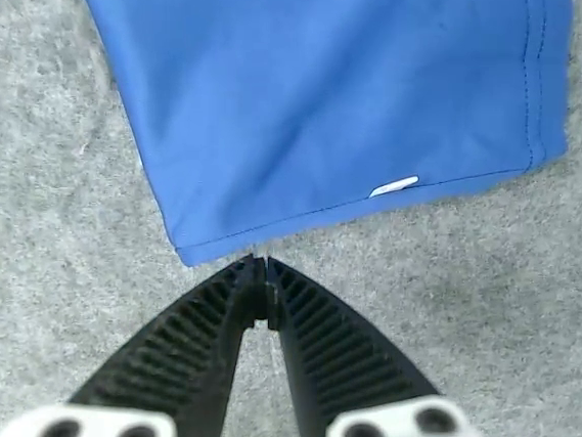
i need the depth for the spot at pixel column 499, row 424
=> About 26.7 cm from the camera.
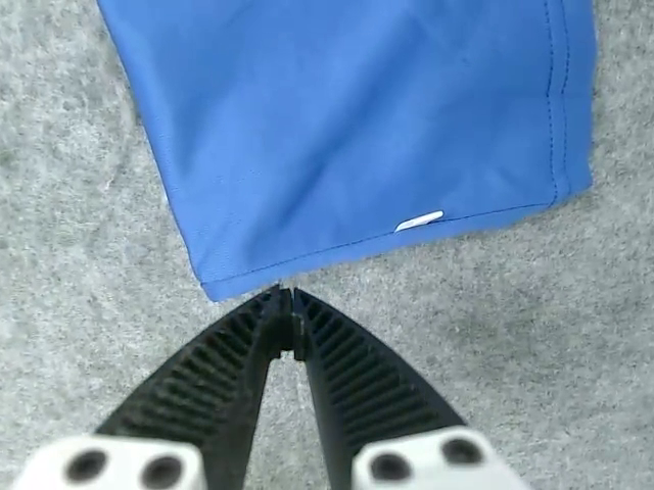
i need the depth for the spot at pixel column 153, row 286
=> About 23.1 cm from the camera.
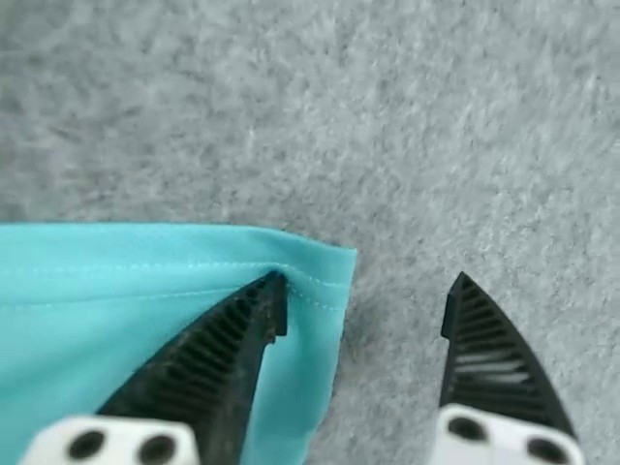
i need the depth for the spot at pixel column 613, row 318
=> About 19.1 cm from the camera.
